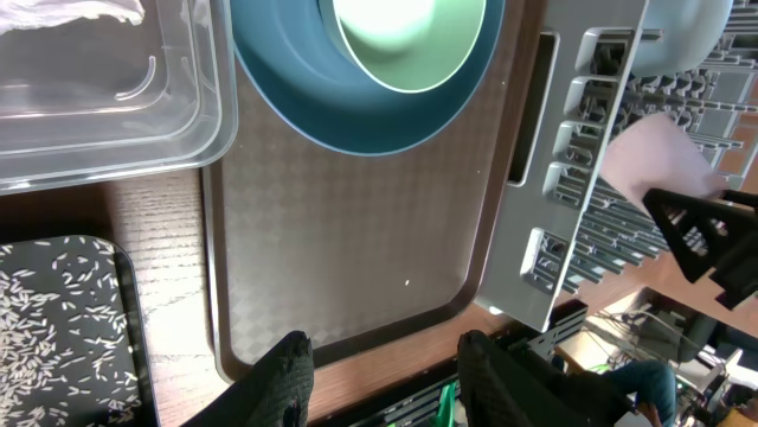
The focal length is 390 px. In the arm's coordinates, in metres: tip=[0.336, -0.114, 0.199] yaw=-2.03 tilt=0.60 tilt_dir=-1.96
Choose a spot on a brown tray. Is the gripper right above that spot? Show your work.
Brown tray: at (348, 235)
Spot straight below the gripper: (204, 157)
Error right in the picture ~ 0.105 m
Error up in the picture ~ -0.086 m
Picture right, in the arm's axes = (cos(yaw), sin(yaw)) = (cos(-2.03), sin(-2.03)) = (-0.443, -0.896)
Picture up, in the arm's axes = (-sin(yaw), cos(yaw)) = (0.896, -0.443)
Move = error right * picture right + error up * picture up = 0.105 * (-0.443, -0.896) + (-0.086) * (0.896, -0.443) = (-0.124, -0.056) m
Target = tip + move = (0.336, -0.114) + (-0.124, -0.056) = (0.212, -0.170) m
Length of the move = sqrt((-0.124)**2 + (-0.056)**2) = 0.136 m
Lined up (within 0.02 m)? 0.136 >= 0.02, so no
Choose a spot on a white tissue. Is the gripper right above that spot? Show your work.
White tissue: at (27, 18)
Spot straight below the gripper: (204, 157)
Error right in the picture ~ -0.065 m
Error up in the picture ~ 0.078 m
Picture right, in the arm's axes = (cos(yaw), sin(yaw)) = (cos(-2.03), sin(-2.03)) = (-0.443, -0.896)
Picture up, in the arm's axes = (-sin(yaw), cos(yaw)) = (0.896, -0.443)
Move = error right * picture right + error up * picture up = -0.065 * (-0.443, -0.896) + 0.078 * (0.896, -0.443) = (0.099, 0.024) m
Target = tip + move = (0.336, -0.114) + (0.099, 0.024) = (0.435, -0.090) m
Length of the move = sqrt(0.099**2 + 0.024**2) = 0.102 m
Lined up (within 0.02 m)? 0.102 >= 0.02, so no
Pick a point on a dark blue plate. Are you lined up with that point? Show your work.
Dark blue plate: at (367, 120)
Spot straight below the gripper: (204, 157)
Error right in the picture ~ 0.113 m
Error up in the picture ~ 0.017 m
Picture right, in the arm's axes = (cos(yaw), sin(yaw)) = (cos(-2.03), sin(-2.03)) = (-0.443, -0.896)
Picture up, in the arm's axes = (-sin(yaw), cos(yaw)) = (0.896, -0.443)
Move = error right * picture right + error up * picture up = 0.113 * (-0.443, -0.896) + 0.017 * (0.896, -0.443) = (-0.035, -0.109) m
Target = tip + move = (0.336, -0.114) + (-0.035, -0.109) = (0.301, -0.223) m
Length of the move = sqrt((-0.035)**2 + (-0.109)**2) = 0.114 m
Lined up (within 0.02 m)? 0.114 >= 0.02, so no
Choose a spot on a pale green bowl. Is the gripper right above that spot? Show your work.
Pale green bowl: at (406, 39)
Spot straight below the gripper: (204, 157)
Error right in the picture ~ 0.156 m
Error up in the picture ~ 0.073 m
Picture right, in the arm's axes = (cos(yaw), sin(yaw)) = (cos(-2.03), sin(-2.03)) = (-0.443, -0.896)
Picture up, in the arm's axes = (-sin(yaw), cos(yaw)) = (0.896, -0.443)
Move = error right * picture right + error up * picture up = 0.156 * (-0.443, -0.896) + 0.073 * (0.896, -0.443) = (-0.004, -0.172) m
Target = tip + move = (0.336, -0.114) + (-0.004, -0.172) = (0.332, -0.286) m
Length of the move = sqrt((-0.004)**2 + (-0.172)**2) = 0.172 m
Lined up (within 0.02 m)? 0.172 >= 0.02, so no
